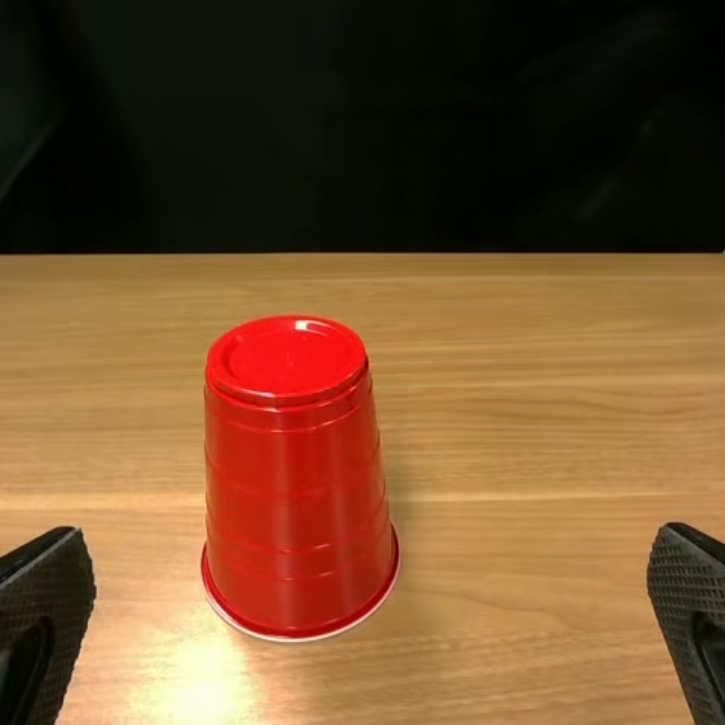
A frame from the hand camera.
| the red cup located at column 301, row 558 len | 13.5cm |
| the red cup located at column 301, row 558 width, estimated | 7.0cm |
